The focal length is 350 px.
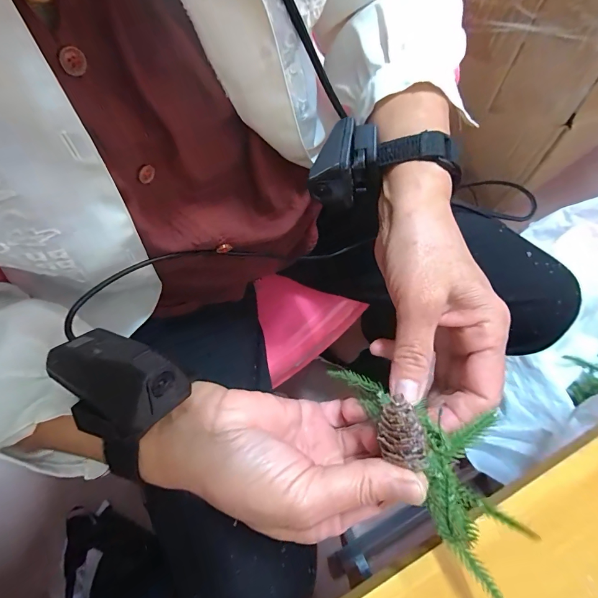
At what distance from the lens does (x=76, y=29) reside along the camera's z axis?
0.535ft

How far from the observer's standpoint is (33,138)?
0.528 ft

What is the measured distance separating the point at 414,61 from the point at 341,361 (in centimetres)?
52.1

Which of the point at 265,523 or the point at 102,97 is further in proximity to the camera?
the point at 102,97

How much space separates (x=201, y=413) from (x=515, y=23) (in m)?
0.61

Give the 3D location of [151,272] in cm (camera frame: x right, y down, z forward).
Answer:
(-11.4, -2.0, 26.9)

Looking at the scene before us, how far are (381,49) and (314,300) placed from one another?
28.5 cm

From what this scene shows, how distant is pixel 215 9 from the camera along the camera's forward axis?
0.17 meters

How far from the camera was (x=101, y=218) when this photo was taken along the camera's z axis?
210mm

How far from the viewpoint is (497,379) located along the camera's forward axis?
18.8cm

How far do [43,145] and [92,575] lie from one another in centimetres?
74.7

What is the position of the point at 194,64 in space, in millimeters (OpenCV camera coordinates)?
(-56, -127, 186)

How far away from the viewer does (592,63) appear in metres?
0.50

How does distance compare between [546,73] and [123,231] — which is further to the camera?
[546,73]

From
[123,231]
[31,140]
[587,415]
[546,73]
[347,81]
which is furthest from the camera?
[546,73]

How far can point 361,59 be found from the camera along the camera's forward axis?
0.26m

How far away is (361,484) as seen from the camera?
0.17 metres

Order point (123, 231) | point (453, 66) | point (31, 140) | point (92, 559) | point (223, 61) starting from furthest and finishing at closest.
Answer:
point (92, 559) → point (453, 66) → point (123, 231) → point (223, 61) → point (31, 140)

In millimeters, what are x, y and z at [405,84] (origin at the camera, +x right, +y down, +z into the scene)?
(74, -149, 239)

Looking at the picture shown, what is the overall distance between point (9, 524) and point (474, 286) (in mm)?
982

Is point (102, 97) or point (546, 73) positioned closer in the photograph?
point (102, 97)

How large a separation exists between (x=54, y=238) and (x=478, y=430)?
0.829 ft

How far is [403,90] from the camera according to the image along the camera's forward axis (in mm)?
239
